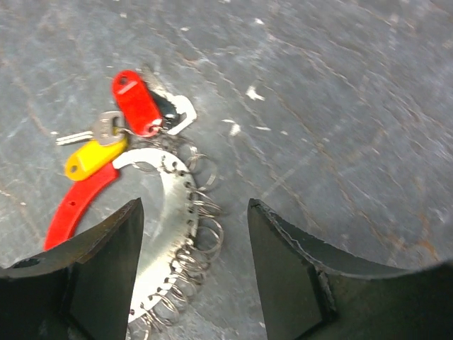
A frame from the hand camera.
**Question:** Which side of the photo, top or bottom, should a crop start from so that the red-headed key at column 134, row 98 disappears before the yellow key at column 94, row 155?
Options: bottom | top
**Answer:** top

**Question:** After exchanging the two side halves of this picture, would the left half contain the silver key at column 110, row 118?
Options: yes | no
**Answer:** no

